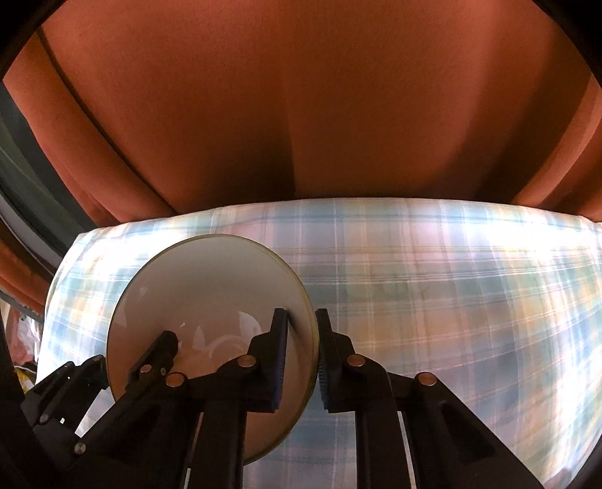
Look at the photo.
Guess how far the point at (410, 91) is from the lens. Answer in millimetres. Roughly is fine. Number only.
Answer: 122
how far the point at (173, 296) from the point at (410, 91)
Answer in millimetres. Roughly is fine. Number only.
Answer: 216
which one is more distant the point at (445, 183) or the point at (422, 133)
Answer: point at (445, 183)
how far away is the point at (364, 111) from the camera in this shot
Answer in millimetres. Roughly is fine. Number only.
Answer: 145
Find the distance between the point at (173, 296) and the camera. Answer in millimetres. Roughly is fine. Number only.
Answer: 132
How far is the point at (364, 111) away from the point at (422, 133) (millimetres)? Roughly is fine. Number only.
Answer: 55
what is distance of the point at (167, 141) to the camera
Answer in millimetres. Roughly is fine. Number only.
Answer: 158
